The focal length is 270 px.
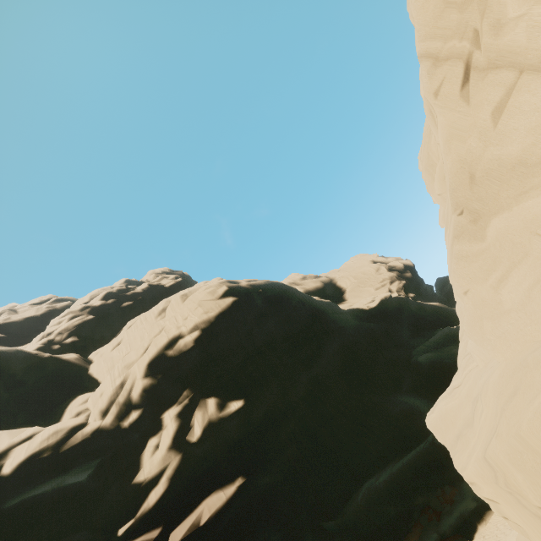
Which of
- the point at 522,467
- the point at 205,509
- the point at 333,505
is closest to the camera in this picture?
the point at 522,467

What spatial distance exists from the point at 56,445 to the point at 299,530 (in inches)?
913

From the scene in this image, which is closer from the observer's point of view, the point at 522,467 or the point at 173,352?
the point at 522,467

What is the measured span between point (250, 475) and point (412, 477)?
681 inches

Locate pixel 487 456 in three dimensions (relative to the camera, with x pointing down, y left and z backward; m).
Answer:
(5.93, -6.90, -8.61)

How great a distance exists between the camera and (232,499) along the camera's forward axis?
2233cm

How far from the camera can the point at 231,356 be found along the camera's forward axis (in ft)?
105

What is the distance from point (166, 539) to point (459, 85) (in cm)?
3203

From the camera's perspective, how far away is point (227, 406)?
26.9 metres

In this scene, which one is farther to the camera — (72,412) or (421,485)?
(72,412)

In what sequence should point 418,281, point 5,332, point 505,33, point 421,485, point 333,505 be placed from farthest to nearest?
point 418,281 → point 5,332 → point 421,485 → point 333,505 → point 505,33

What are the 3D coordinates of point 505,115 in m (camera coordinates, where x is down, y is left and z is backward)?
(-5.19, -7.85, -9.05)

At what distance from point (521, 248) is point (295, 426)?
26.6 meters

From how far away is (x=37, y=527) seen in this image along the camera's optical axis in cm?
2139

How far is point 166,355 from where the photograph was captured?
98.3 feet

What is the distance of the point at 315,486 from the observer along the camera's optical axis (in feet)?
79.8

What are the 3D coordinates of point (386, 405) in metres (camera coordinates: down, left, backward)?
(16.06, -13.84, -32.22)

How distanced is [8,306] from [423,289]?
366 ft

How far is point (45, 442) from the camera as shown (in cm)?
2508

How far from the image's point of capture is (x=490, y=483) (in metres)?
9.03

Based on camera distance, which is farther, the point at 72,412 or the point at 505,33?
the point at 72,412

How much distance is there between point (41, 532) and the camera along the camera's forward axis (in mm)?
20734

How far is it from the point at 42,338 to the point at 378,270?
241 ft
